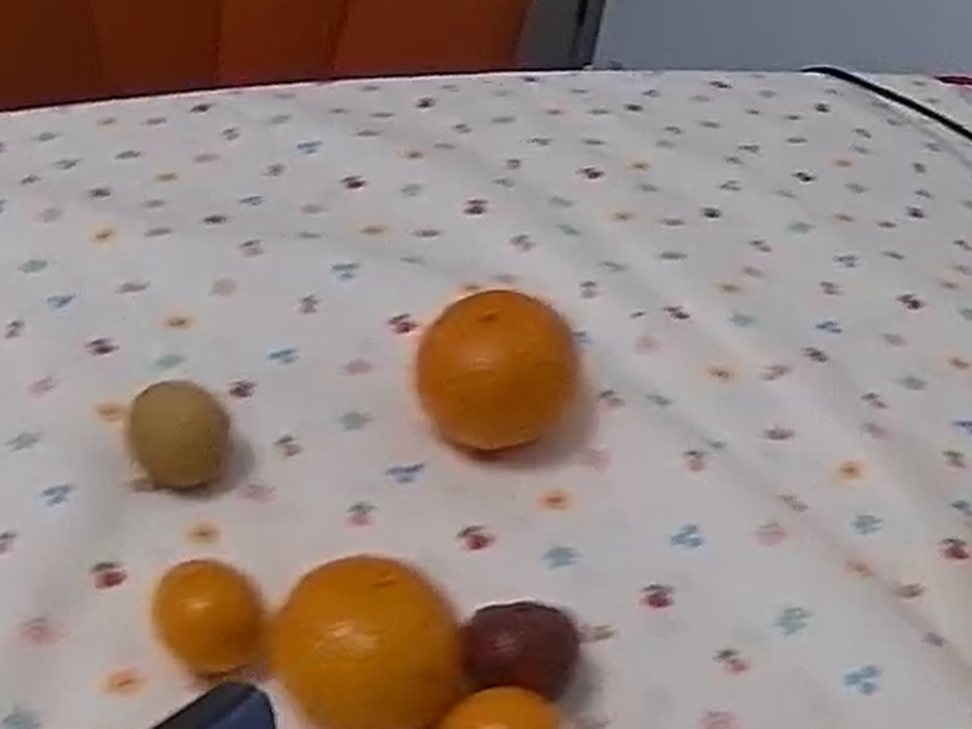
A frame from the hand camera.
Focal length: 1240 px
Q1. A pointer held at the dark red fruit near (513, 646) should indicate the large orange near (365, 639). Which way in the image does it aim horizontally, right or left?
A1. left

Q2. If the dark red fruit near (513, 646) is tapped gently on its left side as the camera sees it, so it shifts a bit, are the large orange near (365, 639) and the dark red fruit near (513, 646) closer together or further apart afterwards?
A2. further apart

